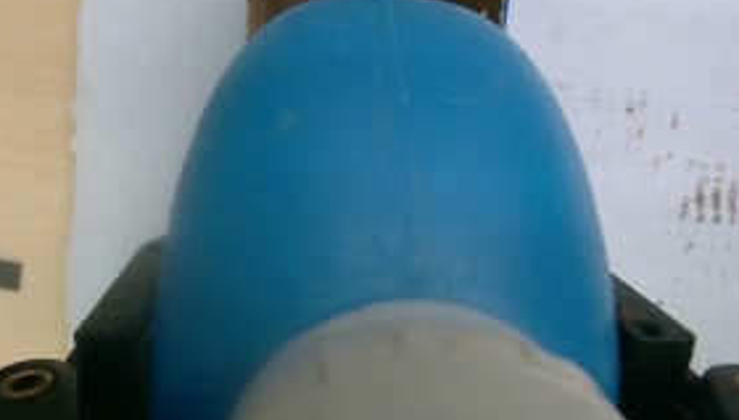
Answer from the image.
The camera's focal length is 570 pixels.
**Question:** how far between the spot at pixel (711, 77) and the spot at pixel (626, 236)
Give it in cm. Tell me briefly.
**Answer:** Best guess: 11.6 centimeters.

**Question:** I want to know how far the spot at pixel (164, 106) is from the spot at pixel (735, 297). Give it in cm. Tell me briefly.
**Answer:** Around 41.8 centimeters, point to point.

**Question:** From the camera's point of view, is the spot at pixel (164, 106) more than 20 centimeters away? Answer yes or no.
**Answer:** Yes

